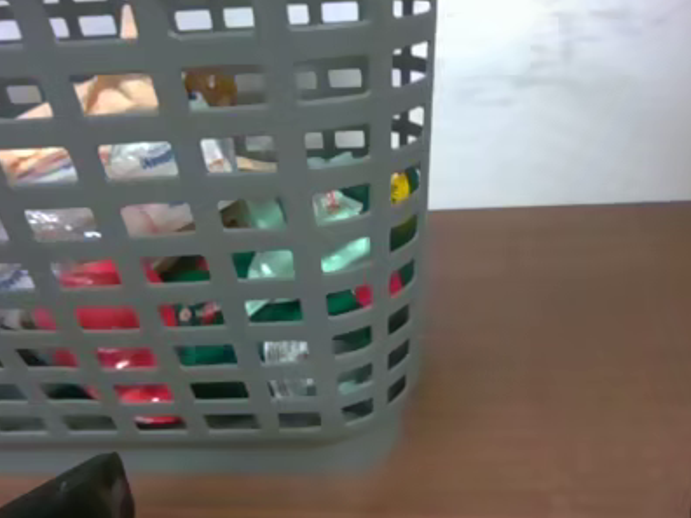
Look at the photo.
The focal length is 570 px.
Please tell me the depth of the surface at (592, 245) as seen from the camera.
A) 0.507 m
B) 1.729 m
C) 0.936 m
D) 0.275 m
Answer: A
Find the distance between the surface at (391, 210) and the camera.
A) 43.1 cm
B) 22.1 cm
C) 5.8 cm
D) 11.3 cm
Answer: B
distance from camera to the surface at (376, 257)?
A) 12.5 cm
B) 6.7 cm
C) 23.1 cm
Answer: C
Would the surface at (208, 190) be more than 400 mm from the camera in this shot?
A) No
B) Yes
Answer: A
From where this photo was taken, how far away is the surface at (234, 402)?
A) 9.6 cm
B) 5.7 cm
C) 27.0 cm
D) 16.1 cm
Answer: C
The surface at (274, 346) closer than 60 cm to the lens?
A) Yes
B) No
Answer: A
